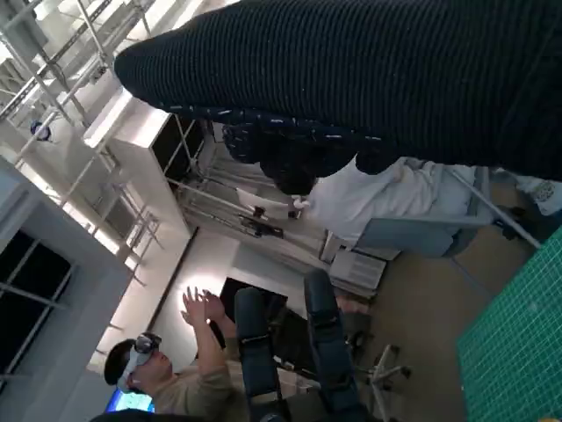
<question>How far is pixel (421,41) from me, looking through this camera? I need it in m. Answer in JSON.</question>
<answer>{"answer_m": 0.07}</answer>
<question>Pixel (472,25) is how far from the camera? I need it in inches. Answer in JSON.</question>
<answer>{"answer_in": 3}</answer>
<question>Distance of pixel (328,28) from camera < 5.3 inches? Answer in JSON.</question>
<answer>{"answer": true}</answer>
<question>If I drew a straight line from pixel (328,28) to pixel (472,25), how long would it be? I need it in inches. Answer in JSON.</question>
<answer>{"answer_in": 1}</answer>
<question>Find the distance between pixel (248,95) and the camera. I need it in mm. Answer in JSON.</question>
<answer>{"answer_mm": 87}</answer>
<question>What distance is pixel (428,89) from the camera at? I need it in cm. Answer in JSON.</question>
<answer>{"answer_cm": 7}</answer>
